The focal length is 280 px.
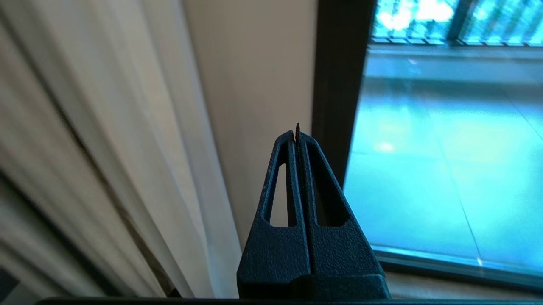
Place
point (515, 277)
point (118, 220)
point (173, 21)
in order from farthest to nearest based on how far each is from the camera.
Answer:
point (515, 277) → point (118, 220) → point (173, 21)

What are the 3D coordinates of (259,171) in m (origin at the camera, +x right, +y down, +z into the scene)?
(-0.032, 0.037, 0.668)

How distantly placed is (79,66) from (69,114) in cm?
10.4

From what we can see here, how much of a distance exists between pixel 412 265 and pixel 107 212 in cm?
104.1

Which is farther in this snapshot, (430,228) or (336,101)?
(430,228)

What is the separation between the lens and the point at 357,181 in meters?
1.388

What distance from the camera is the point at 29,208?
589 millimetres

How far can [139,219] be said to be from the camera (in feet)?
1.866

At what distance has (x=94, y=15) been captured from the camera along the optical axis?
32.7cm

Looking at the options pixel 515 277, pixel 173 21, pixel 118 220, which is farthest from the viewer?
pixel 515 277

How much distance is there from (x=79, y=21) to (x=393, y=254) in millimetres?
1188

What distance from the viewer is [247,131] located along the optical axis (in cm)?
58.0

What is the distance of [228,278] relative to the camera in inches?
32.31

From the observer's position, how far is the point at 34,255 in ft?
2.054

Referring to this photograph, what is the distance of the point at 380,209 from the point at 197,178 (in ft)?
3.248

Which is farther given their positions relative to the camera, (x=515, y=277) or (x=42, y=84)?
(x=515, y=277)

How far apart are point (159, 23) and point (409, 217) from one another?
123.9 centimetres

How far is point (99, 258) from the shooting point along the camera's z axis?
0.711 m

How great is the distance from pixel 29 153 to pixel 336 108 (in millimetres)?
581

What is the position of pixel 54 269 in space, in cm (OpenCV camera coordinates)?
(-53.3, 27.7, 67.1)

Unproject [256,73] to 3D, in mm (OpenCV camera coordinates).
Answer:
(-28, -143, 479)

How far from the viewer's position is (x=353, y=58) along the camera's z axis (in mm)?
504

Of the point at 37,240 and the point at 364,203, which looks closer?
the point at 37,240
